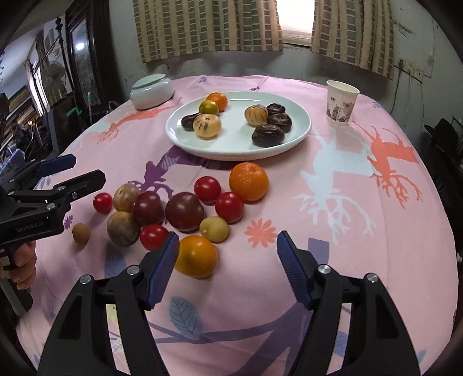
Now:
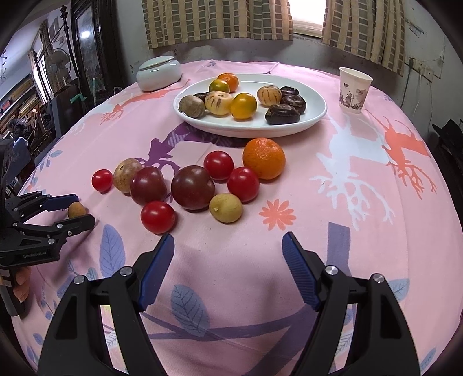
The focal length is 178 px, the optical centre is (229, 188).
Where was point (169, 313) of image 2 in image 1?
[168, 320]
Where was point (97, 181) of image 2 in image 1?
[98, 203]
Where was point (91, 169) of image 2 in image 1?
hidden
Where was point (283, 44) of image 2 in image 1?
[274, 55]
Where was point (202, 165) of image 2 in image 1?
[192, 190]
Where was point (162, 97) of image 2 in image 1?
[155, 116]
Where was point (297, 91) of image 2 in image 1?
[283, 108]
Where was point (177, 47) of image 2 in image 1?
[170, 61]
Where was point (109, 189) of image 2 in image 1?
[109, 211]
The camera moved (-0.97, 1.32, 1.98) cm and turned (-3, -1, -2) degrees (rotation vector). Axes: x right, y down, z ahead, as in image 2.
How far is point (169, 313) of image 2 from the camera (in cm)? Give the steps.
Match in image 1: (168, 320)
Lens distortion: too large to triangulate
Depth by eye ≈ 10.6 cm
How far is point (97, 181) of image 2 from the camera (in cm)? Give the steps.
Match in image 1: (98, 203)
Lens distortion: too large to triangulate
Depth by eye ≈ 17.7 cm
